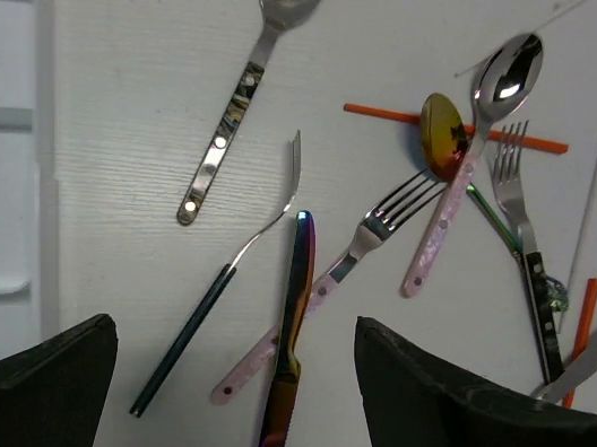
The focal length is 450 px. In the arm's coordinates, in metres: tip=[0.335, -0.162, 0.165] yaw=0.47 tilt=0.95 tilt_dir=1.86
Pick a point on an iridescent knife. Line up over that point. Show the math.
Iridescent knife: at (284, 386)
Where the gripper would land: (189, 308)
Offset right in the image ≈ 0.061 m
Offset up in the image ≈ -0.051 m
Image right, in the arm's axes = (cos(yaw), sin(yaw)) = (cos(0.47), sin(0.47)) = (0.892, 0.453)
Image up, in the arm's axes = (-sin(yaw), cos(yaw)) = (-0.453, 0.892)
Move = offset right · image right + offset up · image up = 0.061 · (0.892, 0.453) + (-0.051) · (-0.453, 0.892) = (0.078, -0.018) m
New position = tip + move = (0.335, -0.162) + (0.078, -0.018) = (0.413, -0.180) m
Distance to move = √(0.078² + (-0.018)²) = 0.080 m
Lined up before the move (within 0.02 m)? 0.080 ≥ 0.02, so no
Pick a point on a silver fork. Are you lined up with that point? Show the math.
Silver fork: at (412, 196)
Where the gripper would land: (189, 308)
Offset right in the image ≈ 0.162 m
Offset up in the image ≈ 0.082 m
Image right, in the arm's axes = (cos(yaw), sin(yaw)) = (cos(0.47), sin(0.47)) = (0.892, 0.453)
Image up, in the arm's axes = (-sin(yaw), cos(yaw)) = (-0.453, 0.892)
Move = offset right · image right + offset up · image up = 0.162 · (0.892, 0.453) + 0.082 · (-0.453, 0.892) = (0.107, 0.147) m
New position = tip + move = (0.335, -0.162) + (0.107, 0.147) = (0.442, -0.015) m
Distance to move = √(0.107² + 0.147²) = 0.182 m
Lined up (within 0.02 m)? 0.182 ≥ 0.02, so no
